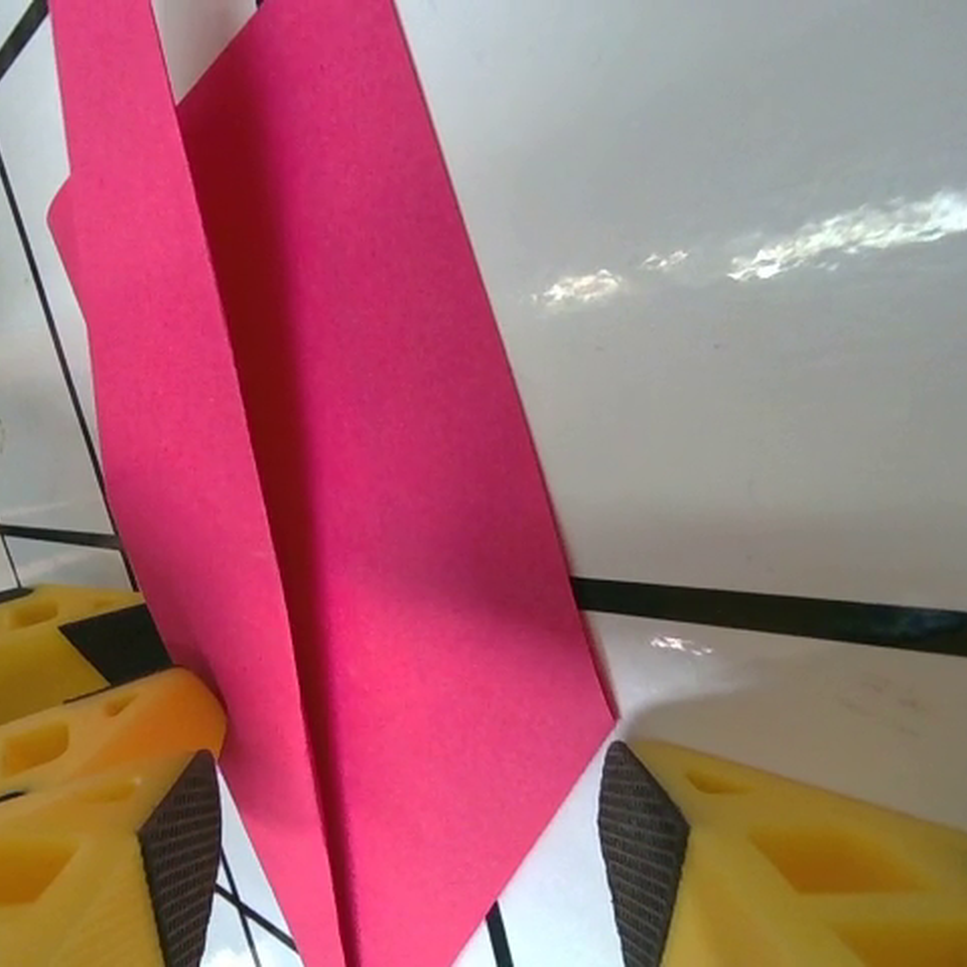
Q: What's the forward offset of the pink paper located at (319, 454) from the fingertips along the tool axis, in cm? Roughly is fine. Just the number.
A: 4
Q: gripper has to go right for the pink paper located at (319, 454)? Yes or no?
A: No.
